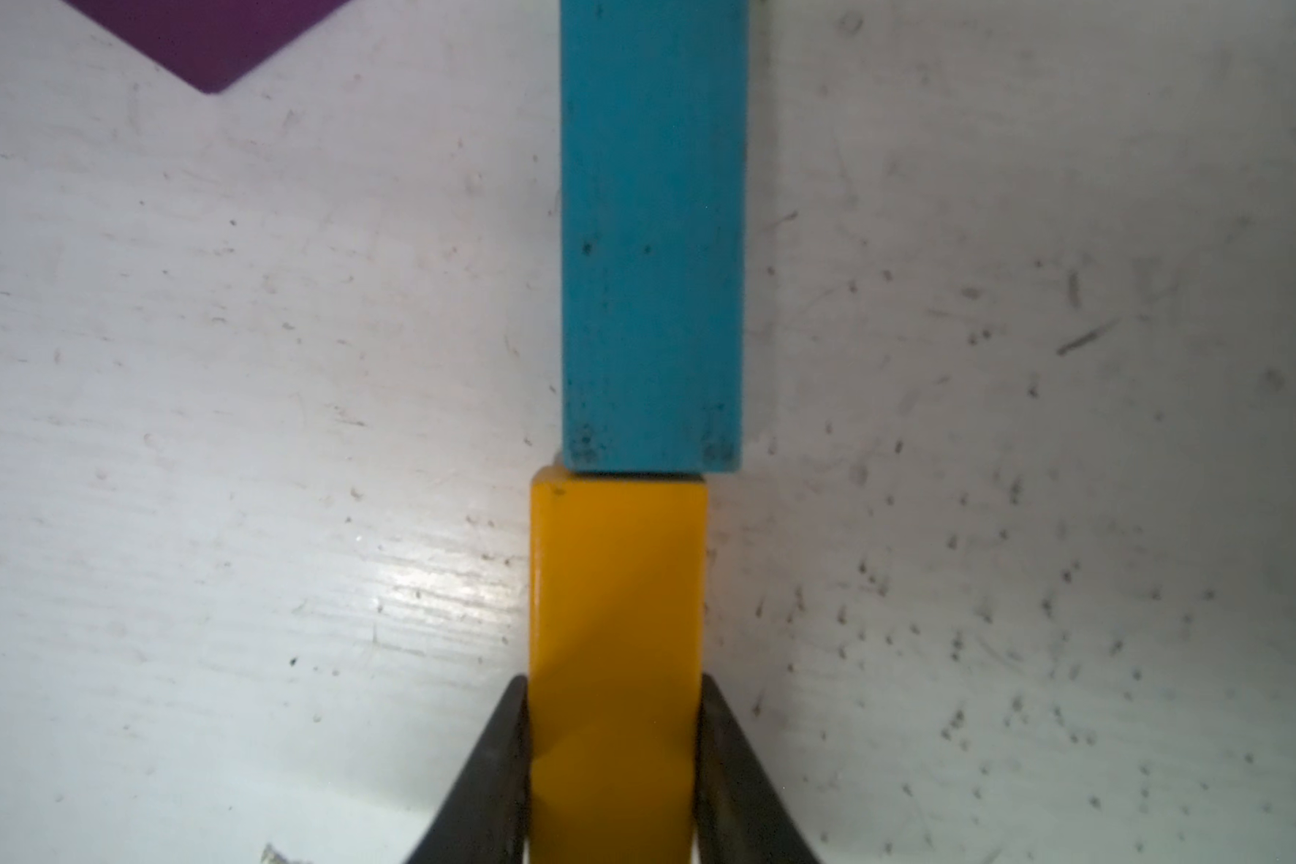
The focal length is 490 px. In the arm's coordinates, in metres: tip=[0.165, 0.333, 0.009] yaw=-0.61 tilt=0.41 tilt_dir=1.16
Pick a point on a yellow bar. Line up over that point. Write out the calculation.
Yellow bar: pixel (616, 580)
Going straight down, the gripper lands at: (613, 701)
Error right in the picture ≈ 0.002 m
Error up in the picture ≈ 0.027 m
Picture right, in the arm's axes = (cos(yaw), sin(yaw)) = (cos(-0.61), sin(-0.61)) = (0.820, -0.573)
Picture up, in the arm's axes = (-sin(yaw), cos(yaw)) = (0.573, 0.820)
Move = error right * picture right + error up * picture up = 0.002 * (0.820, -0.573) + 0.027 * (0.573, 0.820) = (0.017, 0.021) m
New position = tip + move = (0.165, 0.333) + (0.017, 0.021) = (0.182, 0.354) m
Length of the move = sqrt(0.017^2 + 0.021^2) = 0.027 m
Lined up before the move (within 0.02 m)? 0.027 >= 0.02, so no
